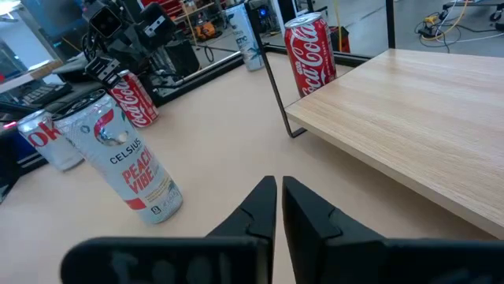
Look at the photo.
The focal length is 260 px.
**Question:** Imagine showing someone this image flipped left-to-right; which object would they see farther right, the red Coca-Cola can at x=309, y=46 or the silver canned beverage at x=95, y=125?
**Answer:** the silver canned beverage

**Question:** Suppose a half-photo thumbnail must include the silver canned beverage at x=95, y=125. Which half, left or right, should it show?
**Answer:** left

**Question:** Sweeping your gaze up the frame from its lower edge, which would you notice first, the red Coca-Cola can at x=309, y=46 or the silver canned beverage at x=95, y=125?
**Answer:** the silver canned beverage

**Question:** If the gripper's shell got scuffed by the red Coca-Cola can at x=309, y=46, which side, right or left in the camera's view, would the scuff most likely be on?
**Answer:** right

